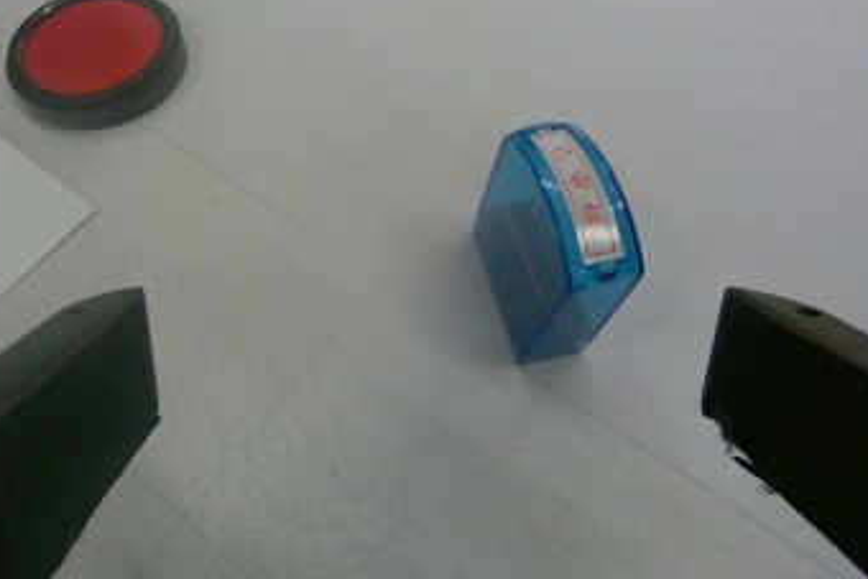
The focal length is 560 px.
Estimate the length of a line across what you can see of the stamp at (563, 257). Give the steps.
Real size: about 6.1 cm
Opposite edges: (519, 132), (592, 339)
Apparent size = sqrt((592 - 519)^2 + (339 - 132)^2) = 219 px
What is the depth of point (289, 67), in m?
0.229
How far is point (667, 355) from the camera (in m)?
0.171
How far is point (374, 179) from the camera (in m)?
0.203
